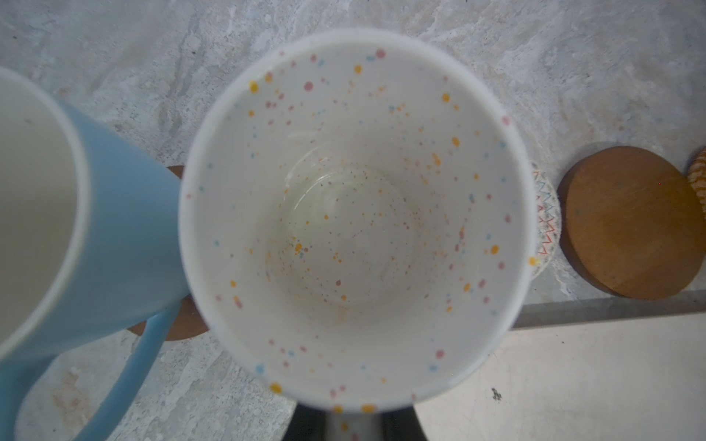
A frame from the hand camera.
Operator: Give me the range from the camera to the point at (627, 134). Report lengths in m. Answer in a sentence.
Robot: From the lens, the point at (627, 134) is about 0.207 m away.
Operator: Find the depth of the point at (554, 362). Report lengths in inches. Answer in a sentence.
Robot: The camera is separated from the point at (554, 362) by 6.9 in.
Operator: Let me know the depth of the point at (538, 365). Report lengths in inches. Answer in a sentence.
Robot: The point at (538, 365) sits 6.9 in from the camera.
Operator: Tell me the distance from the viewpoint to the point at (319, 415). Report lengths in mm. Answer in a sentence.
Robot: The depth of the point at (319, 415) is 65 mm.
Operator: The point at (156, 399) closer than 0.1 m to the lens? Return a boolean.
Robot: false
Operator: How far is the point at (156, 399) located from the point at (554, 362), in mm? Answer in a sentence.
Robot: The 3D distance between the point at (156, 399) and the point at (554, 362) comes to 274 mm.
